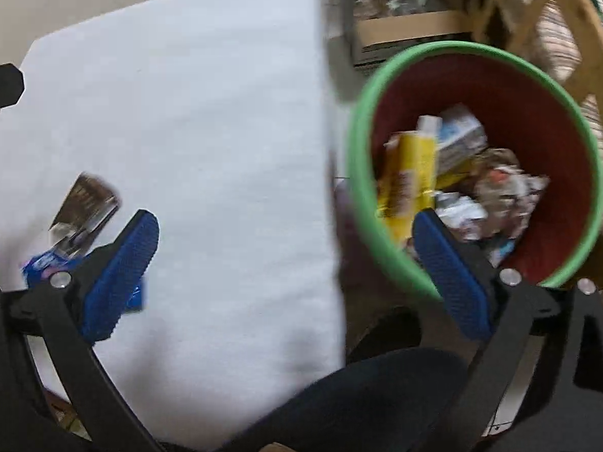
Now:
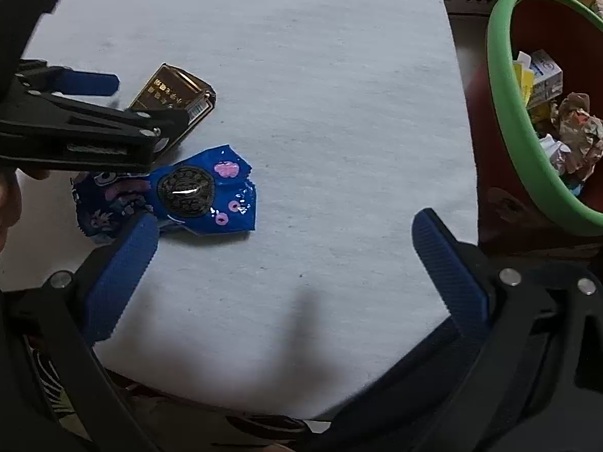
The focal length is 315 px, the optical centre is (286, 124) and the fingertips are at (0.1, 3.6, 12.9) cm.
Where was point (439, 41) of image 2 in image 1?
[305, 132]
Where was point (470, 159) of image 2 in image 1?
[321, 250]
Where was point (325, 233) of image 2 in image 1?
[194, 310]
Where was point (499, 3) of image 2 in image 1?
[368, 82]
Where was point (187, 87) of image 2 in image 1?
[99, 190]
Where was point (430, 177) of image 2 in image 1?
[283, 267]
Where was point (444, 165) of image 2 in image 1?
[296, 256]
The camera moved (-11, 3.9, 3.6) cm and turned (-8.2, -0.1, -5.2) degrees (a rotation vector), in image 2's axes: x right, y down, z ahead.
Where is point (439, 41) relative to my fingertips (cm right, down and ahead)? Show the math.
Match in image 1: (305, 132)
Lens distortion: too large to triangulate
Estimated depth ≈ 23.7 cm
Right of the camera ≈ 13.0 cm
Down from the camera ≈ -7.0 cm
Offset = (right, down, depth) − fingertips = (13.0, -7.0, 23.7) − (0.1, 3.6, 12.9) = (12.9, -10.6, 10.8) cm
Would closing now pinch that exact spot? no
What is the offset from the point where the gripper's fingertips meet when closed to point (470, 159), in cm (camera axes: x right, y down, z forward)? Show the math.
Match in image 1: (321, 250)
Lens distortion: too large to triangulate
Estimated depth ≈ 19.8 cm
Right of the camera ≈ 13.3 cm
Down from the camera ≈ 2.5 cm
Offset = (right, down, depth) − fingertips = (13.3, 2.5, 19.8) − (0.1, 3.6, 12.9) = (13.2, -1.1, 6.9) cm
Would closing now pinch that exact spot? no
